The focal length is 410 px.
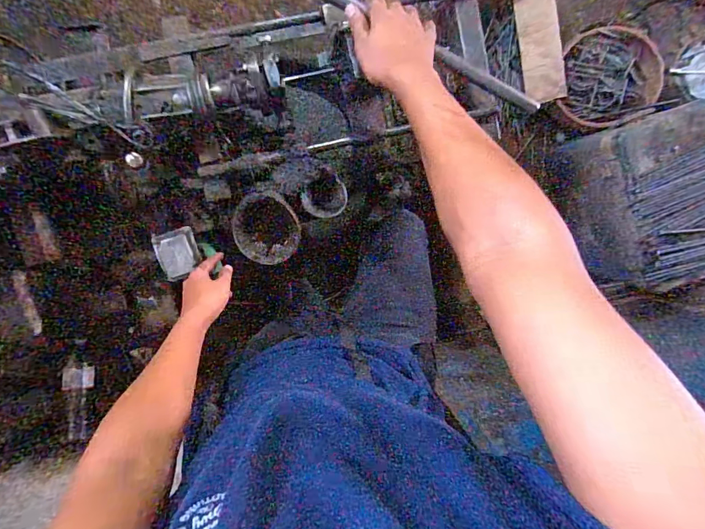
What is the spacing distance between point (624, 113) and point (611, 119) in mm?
37

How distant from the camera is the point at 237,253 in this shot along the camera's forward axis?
724 millimetres

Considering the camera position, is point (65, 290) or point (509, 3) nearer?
point (65, 290)

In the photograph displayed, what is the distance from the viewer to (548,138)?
4.539ft

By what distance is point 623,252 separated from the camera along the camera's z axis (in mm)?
1171

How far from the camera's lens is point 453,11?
27.78 inches

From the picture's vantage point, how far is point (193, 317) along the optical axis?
0.538m

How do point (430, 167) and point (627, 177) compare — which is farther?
point (627, 177)

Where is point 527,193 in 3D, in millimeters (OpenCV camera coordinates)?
(136, -55, 316)

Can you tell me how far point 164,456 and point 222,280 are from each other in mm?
277

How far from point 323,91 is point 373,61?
239mm

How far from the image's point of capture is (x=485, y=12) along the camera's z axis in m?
1.295

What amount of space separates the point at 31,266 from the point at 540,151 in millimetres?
1460

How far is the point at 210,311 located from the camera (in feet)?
1.856

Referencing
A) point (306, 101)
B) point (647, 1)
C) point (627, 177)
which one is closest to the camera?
point (306, 101)

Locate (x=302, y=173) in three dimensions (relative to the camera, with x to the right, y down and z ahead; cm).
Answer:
(-8.6, -15.6, 69.8)

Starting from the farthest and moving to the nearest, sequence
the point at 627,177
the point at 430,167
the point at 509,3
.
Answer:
the point at 509,3
the point at 627,177
the point at 430,167

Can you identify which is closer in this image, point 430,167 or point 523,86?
point 430,167

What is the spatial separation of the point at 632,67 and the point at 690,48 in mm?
317

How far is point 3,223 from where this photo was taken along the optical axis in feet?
2.094

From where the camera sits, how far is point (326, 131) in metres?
0.691

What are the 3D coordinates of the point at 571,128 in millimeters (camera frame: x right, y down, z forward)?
(715, -445, 1331)

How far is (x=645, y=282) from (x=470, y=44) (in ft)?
2.873
